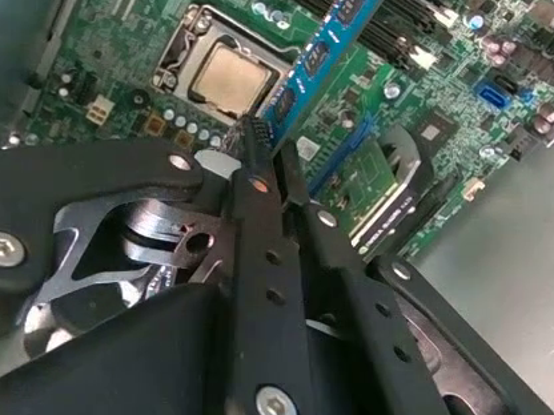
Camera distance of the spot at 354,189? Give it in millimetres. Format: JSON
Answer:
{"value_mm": 265}
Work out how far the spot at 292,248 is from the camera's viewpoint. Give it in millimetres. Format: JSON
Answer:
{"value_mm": 103}
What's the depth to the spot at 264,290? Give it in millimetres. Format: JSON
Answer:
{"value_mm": 86}
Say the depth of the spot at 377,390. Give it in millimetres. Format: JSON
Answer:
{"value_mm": 80}
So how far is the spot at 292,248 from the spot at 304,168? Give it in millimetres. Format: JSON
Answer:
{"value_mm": 210}
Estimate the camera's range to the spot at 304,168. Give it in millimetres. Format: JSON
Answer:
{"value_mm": 311}
